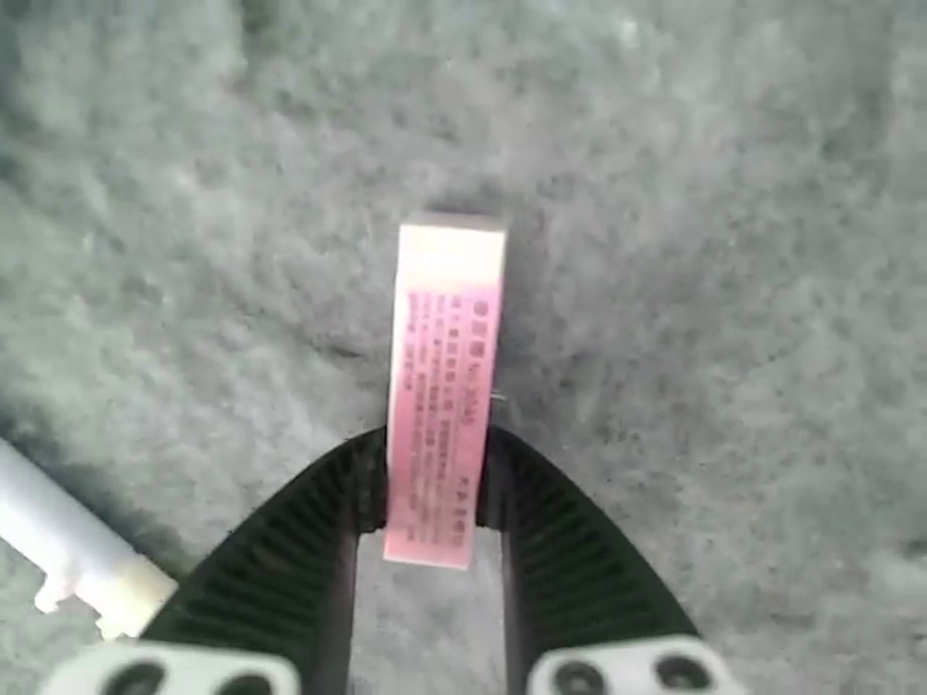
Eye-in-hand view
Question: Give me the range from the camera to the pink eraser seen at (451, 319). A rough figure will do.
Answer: Depth: 10 centimetres.

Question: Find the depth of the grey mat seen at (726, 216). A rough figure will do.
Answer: Its depth is about 11 centimetres.

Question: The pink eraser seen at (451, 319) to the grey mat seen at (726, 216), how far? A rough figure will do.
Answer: ~5 centimetres

